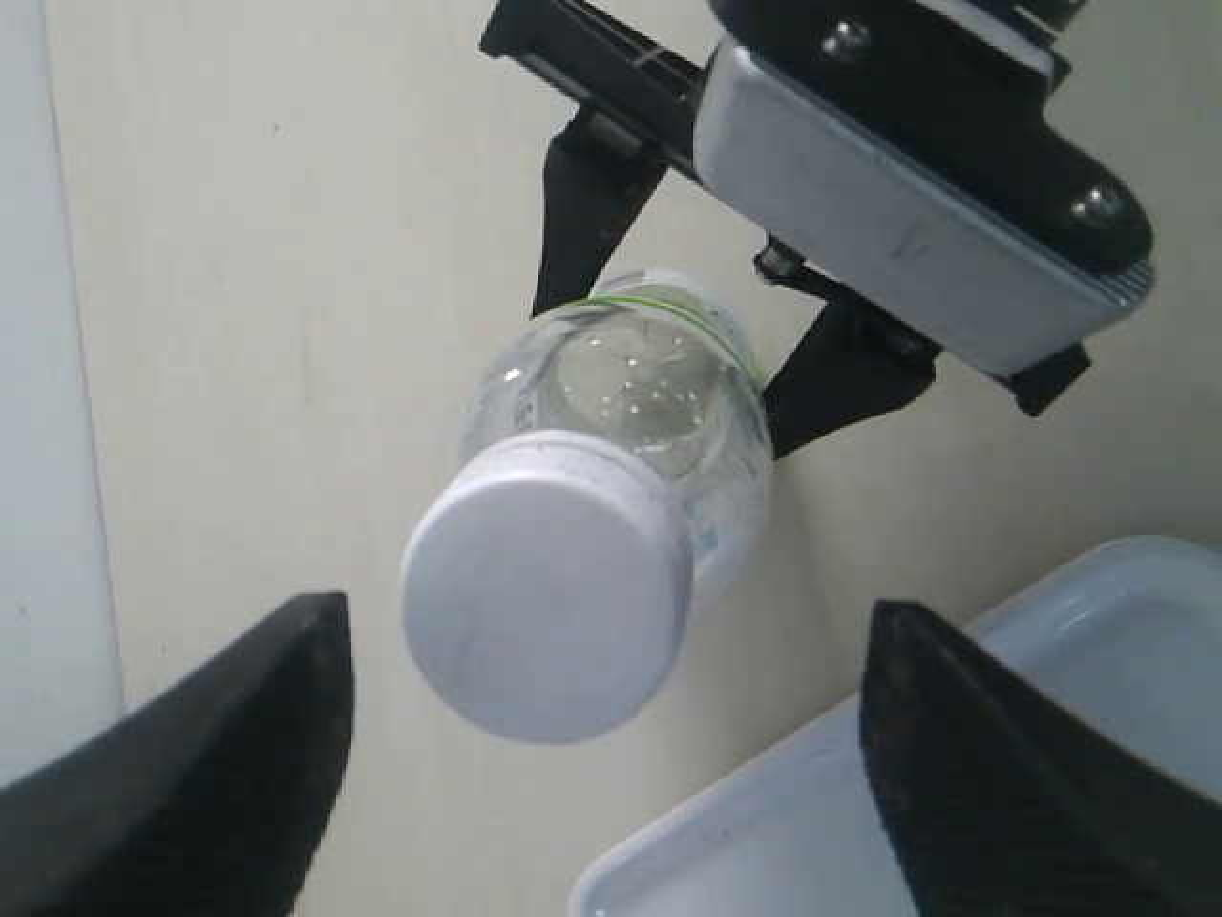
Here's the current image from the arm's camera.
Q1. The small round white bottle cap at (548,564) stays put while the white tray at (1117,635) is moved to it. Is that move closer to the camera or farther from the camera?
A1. closer

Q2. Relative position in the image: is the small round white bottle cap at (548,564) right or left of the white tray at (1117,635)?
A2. left

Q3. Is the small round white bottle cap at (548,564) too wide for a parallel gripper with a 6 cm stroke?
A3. nope

